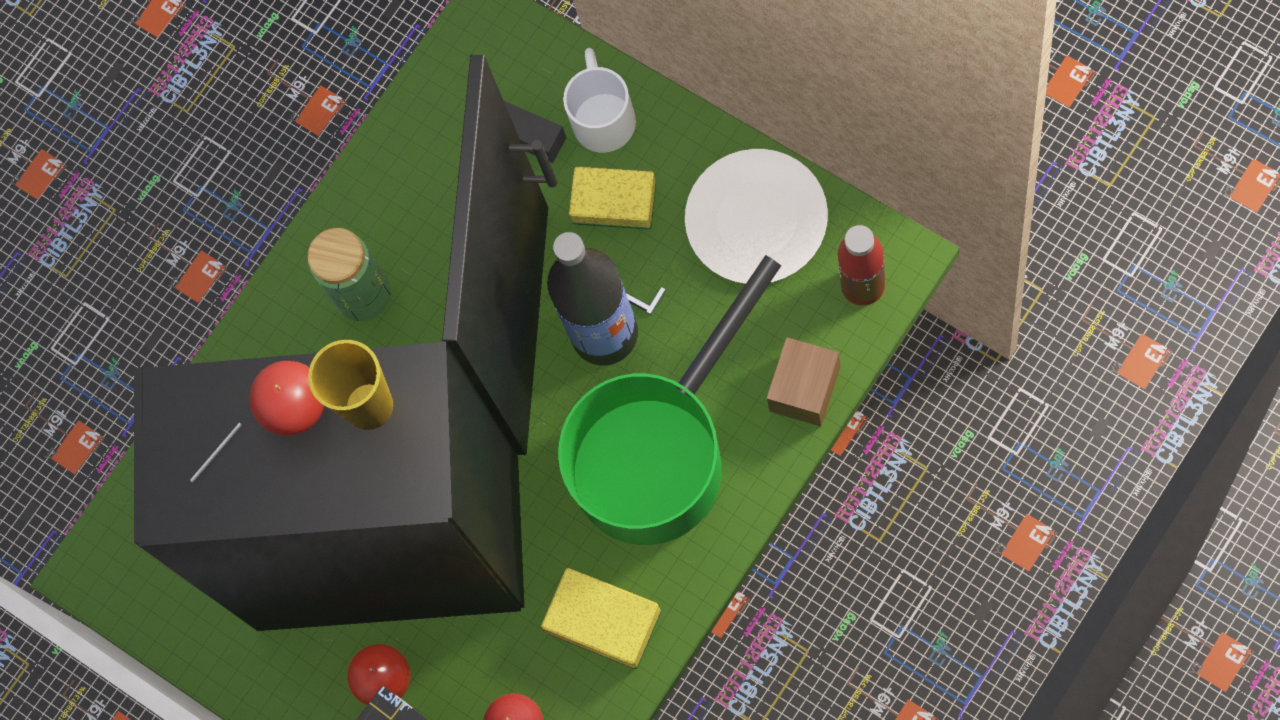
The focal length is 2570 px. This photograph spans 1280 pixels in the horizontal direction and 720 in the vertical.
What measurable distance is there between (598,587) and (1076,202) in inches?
49.88

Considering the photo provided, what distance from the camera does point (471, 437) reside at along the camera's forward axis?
2523mm

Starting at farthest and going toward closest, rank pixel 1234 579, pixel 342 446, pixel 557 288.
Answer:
1. pixel 1234 579
2. pixel 557 288
3. pixel 342 446

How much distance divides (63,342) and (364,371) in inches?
61.69

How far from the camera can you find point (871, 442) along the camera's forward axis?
364.8cm

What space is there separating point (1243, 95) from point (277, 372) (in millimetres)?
1870

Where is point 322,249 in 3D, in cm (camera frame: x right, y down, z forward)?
(-34.3, -11.9, 277.8)

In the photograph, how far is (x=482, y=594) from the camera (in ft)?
8.839

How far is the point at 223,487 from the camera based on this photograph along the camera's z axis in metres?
2.401

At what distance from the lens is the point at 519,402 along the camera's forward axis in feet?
9.113

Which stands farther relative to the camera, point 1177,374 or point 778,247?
point 1177,374

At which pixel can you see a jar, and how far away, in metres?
[349,274], 2.767 metres

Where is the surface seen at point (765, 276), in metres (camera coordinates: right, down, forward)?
(0.134, -0.089, 2.742)

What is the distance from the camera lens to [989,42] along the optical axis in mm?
2658

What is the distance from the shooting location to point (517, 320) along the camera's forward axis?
2744 mm

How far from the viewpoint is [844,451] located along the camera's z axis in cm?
364.9

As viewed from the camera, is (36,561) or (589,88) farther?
(36,561)

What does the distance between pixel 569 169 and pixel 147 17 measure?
1271mm
